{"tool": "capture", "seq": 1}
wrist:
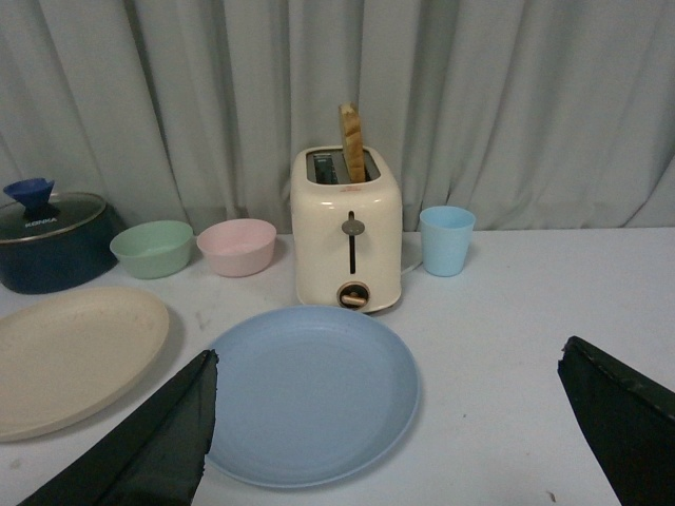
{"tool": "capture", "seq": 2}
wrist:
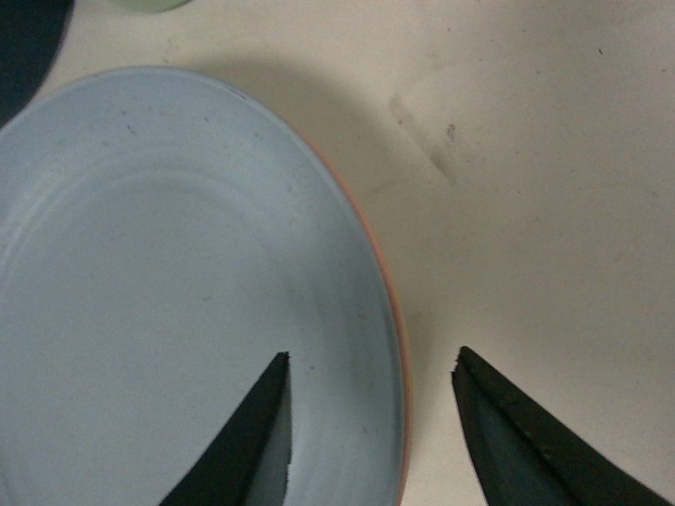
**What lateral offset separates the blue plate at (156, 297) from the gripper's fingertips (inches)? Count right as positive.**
-2.9

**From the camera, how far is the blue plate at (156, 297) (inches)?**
7.4

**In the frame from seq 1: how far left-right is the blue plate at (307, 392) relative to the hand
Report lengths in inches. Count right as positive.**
-1.5

